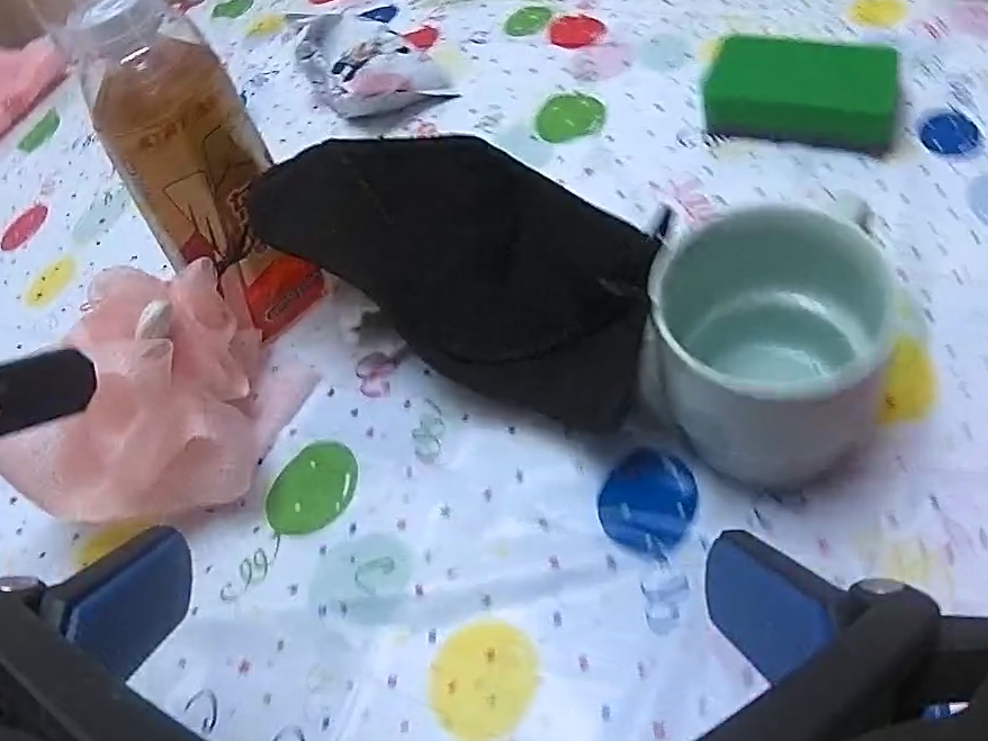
To bring the black cloth pouch to the pale green mug, should the robot move it toward the left or the right side of the image? Right
Which is it for the pale green mug to reach the crumpled wrapper: farther from the camera, or closer to it? Farther
Direction check: does moving the amber drink bottle to the black cloth pouch mean going left or right in the image? Right
If the robot picked up the amber drink bottle and carried it to the crumpled wrapper, would that object end up farther from the camera or closer to it than where it started? Farther
